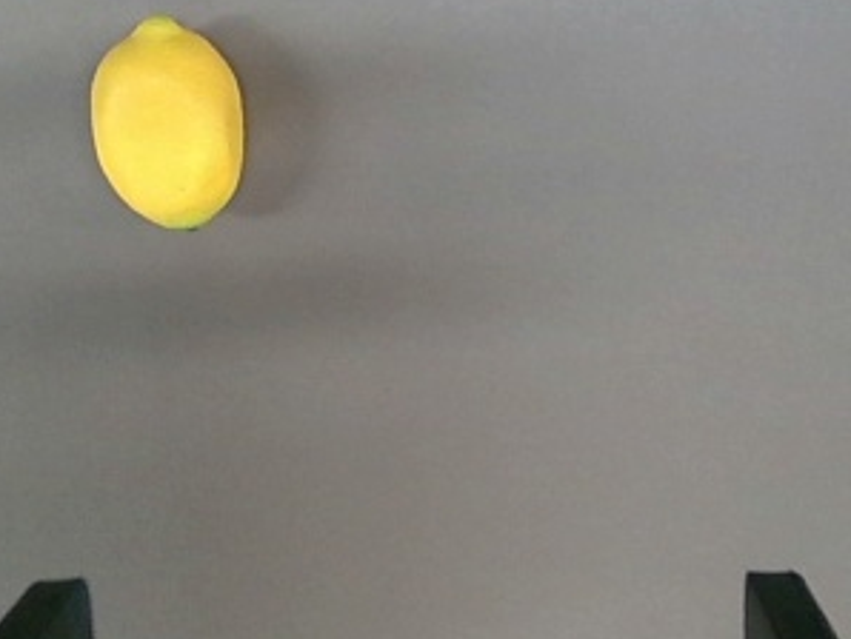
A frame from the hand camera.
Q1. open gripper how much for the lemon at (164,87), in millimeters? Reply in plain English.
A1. The lemon at (164,87) is approximately 60 mm in width.

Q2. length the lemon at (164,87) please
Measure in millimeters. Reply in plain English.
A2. The length of the lemon at (164,87) is about 87 mm.

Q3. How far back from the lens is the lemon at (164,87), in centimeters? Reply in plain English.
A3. The estimated depth of the lemon at (164,87) from the camera is 44.7 cm.

